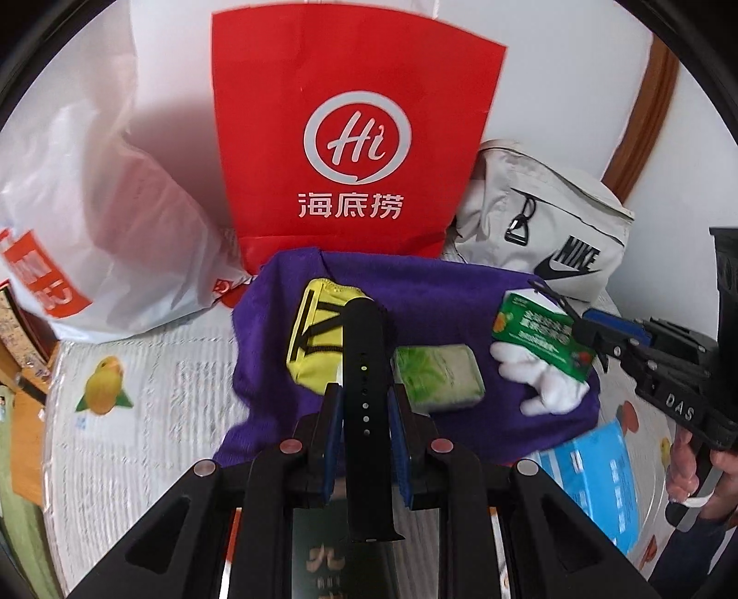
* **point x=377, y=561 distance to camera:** 0.11 m
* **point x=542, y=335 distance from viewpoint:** 0.24 m
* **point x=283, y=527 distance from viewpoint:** 0.05 m
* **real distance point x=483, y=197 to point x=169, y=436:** 0.41 m
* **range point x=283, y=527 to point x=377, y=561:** 0.11 m
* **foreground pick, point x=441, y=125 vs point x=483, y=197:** point x=441, y=125
